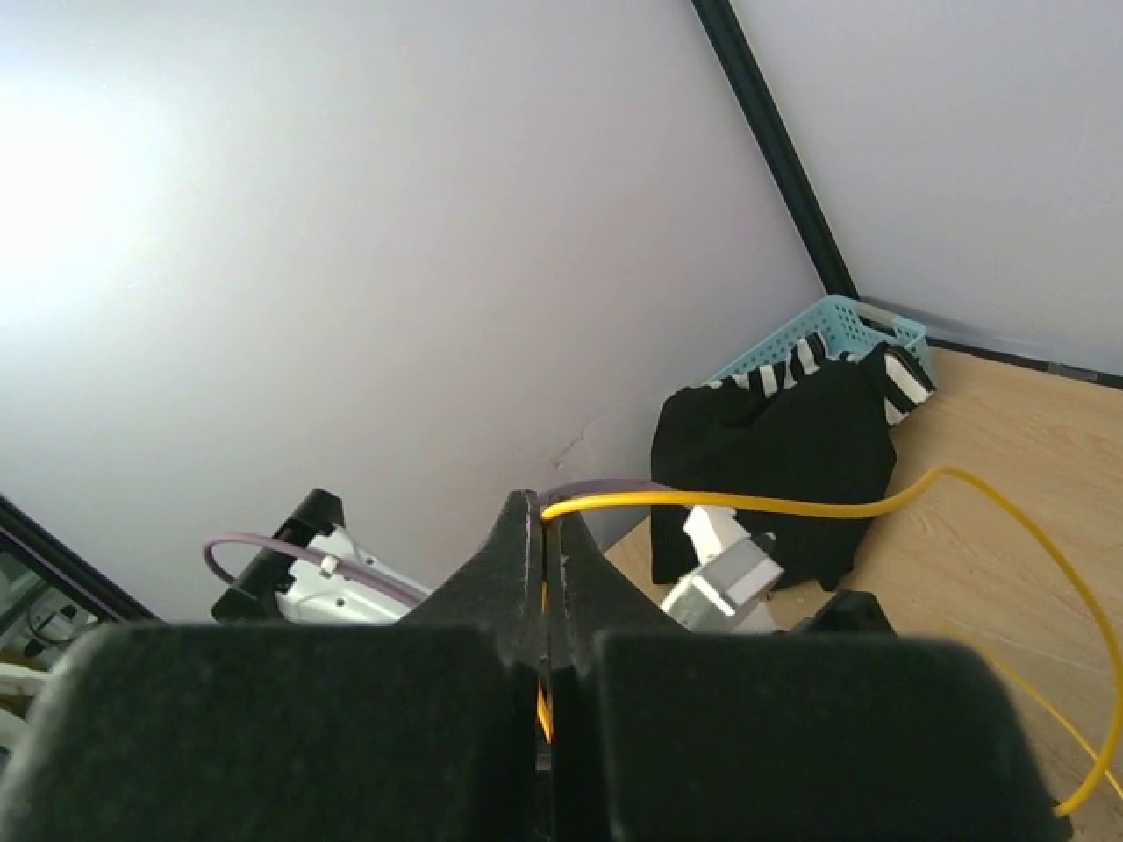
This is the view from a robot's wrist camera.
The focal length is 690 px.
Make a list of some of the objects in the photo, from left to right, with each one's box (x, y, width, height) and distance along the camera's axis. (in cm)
black cloth: [651, 337, 282, 252]; 80.5 cm
light blue plastic basket: [712, 295, 223, 87]; 101.5 cm

